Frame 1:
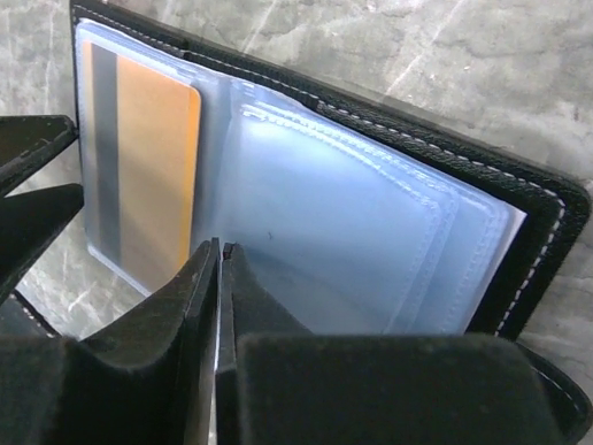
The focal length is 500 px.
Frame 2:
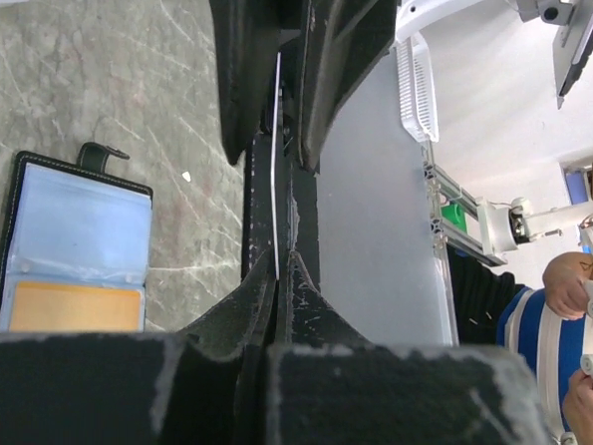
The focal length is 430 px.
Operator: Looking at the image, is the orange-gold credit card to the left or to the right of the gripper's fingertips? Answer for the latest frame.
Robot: left
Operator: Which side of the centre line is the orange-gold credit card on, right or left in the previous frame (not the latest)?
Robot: left
